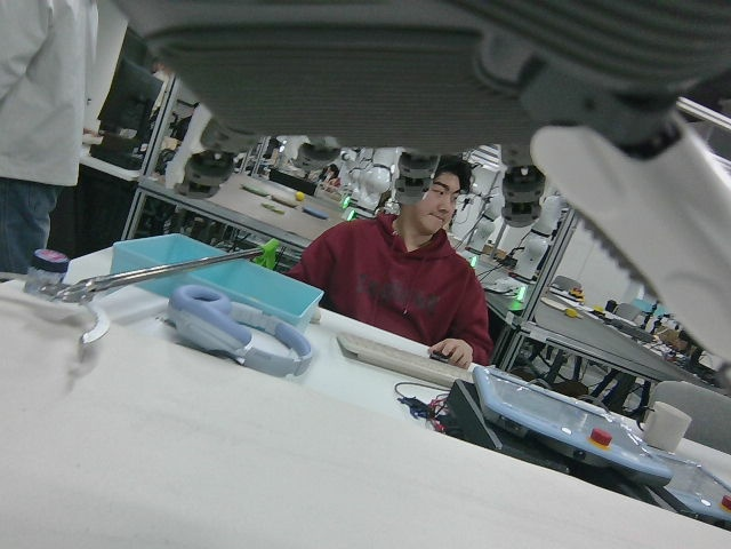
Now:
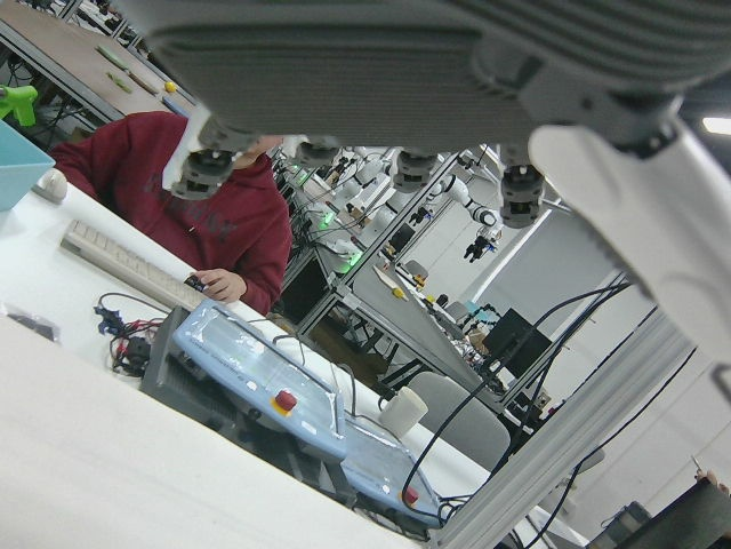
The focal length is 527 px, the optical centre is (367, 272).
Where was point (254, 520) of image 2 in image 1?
[653, 544]
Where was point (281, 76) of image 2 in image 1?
on the gripper
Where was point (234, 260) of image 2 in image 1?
[447, 327]
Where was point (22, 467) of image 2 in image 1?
[498, 527]
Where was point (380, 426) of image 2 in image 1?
[649, 445]
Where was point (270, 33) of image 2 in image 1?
on the gripper
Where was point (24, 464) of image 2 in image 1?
[497, 526]
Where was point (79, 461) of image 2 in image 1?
[520, 517]
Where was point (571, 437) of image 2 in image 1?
out of view
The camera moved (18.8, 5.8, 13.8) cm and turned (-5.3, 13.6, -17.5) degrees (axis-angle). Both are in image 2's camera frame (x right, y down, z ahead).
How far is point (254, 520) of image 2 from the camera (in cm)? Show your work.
Same point in image 1: (653, 544)
Lens distortion: small
Corrected for the turn = (653, 544) rotated by (5.3, -13.6, 17.5) degrees = (426, 515)
Shift in x = 426 − 254 = 172 px
Pixels from centre = 426 − 367 = 59 px
Depth = (focal length × move right − pixels from centre × move ahead) ÷ shift = (527 × 18.8 − 59 × 13.8) ÷ 172 = (9907.6 − 814.2) ÷ 172 = 9093.4 ÷ 172 = 52.9 cm
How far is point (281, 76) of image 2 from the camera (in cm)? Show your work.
Same point in image 1: it moves with the camera, so can't triangulate
Estimated depth ≈ 9.5 cm
